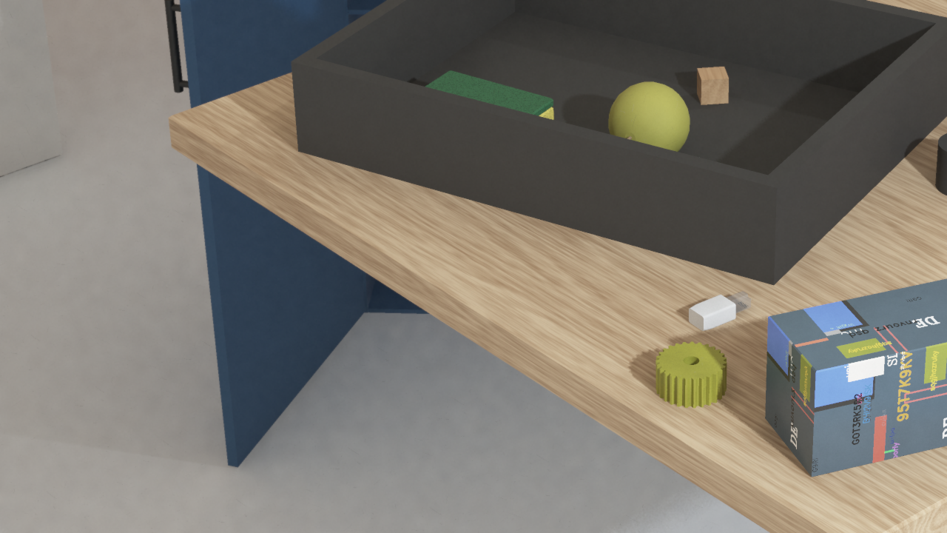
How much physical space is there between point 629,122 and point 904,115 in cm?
20.1

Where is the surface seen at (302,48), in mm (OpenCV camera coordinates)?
(-211, -269, 3064)

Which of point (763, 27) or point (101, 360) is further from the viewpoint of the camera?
point (101, 360)

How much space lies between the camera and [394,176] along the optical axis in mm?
1826

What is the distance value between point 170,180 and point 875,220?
2.13m

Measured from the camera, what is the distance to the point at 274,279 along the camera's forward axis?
121.77 inches

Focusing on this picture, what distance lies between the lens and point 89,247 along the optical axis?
3.58 meters

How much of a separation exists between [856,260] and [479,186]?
0.28 metres

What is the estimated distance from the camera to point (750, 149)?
1.84 m

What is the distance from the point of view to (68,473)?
3.09m

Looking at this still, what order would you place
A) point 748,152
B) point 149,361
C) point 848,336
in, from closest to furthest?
1. point 848,336
2. point 748,152
3. point 149,361

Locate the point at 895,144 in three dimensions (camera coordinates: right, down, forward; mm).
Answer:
(307, -89, 1805)

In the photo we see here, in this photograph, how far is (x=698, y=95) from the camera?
6.286ft

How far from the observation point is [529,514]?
2.98 meters

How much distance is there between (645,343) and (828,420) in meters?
0.19

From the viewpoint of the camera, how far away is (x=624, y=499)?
299.9 cm

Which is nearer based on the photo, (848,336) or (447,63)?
(848,336)
